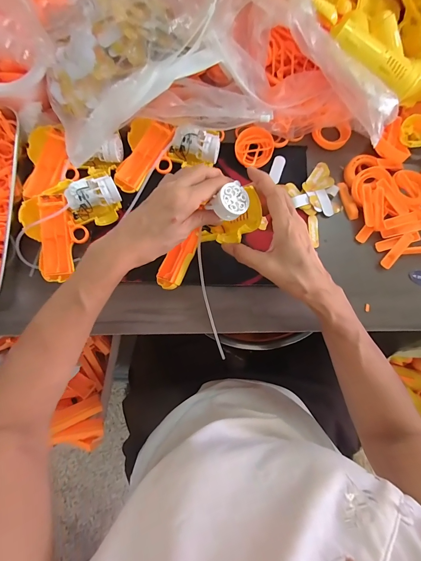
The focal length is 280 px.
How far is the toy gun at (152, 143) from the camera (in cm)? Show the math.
Endpoints: (169, 125), (122, 190)
True span ≈ 11.6 cm
Span in the image = sqrt((169 - 122)^2 + (190 - 125)^2) = 80 px
Distance = focal length * true span / span in the image = 280 * 11.6 / 80 = 40.6 cm
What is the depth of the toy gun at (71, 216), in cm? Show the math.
Endpoints: (26, 234), (116, 186)
True span ≈ 14.1 cm
Span in the image = sqrt((116 - 26)^2 + (234 - 186)^2) = 102 px
Distance = focal length * true span / span in the image = 280 * 14.1 / 102 = 38.7 cm
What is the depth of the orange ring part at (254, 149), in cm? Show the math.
Endpoints: (254, 125), (255, 167)
True span ≈ 6.4 cm
Span in the image = sqrt((255 - 254)^2 + (167 - 125)^2) = 42 px
Distance = focal length * true span / span in the image = 280 * 6.4 / 42 = 42.7 cm
